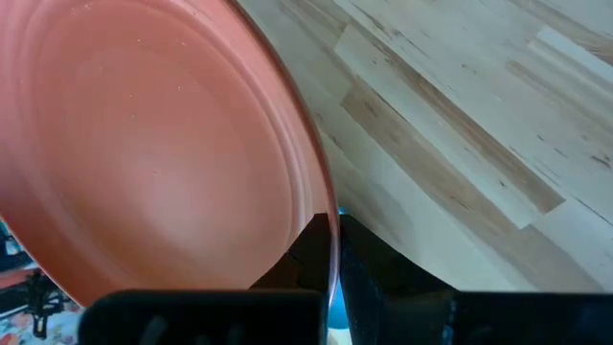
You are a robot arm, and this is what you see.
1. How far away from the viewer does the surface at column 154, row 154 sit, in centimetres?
13.8
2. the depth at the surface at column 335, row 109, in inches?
15.6
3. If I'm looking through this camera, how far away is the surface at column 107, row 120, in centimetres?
13.8
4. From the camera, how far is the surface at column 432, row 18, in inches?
11.7
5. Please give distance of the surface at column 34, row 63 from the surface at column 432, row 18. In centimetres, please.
30.8
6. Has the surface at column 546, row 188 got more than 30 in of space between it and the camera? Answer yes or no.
No.
